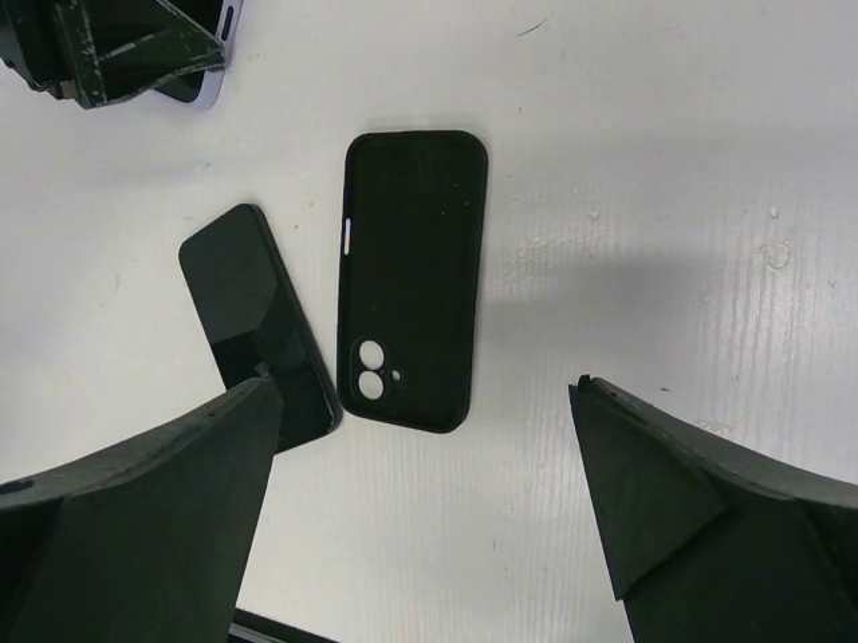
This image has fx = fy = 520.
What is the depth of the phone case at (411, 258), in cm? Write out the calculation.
Physical span ≈ 15.2 cm
Endpoints: (401, 424), (419, 131)
Span in the image = √((419 − 401)² + (424 − 131)²) = 294 px
Depth = focal length × physical span / span in the image = 520 × 15.2 / 294 = 26.9 cm
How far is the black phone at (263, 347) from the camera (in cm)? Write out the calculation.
Physical span ≈ 14.4 cm
Endpoints: (214, 223), (302, 443)
Span in the image = √((302 − 214)² + (443 − 223)²) = 237 px
Depth = focal length × physical span / span in the image = 520 × 14.4 / 237 = 31.6 cm
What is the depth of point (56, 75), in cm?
24.3
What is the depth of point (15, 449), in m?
0.446
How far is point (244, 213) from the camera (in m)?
0.308
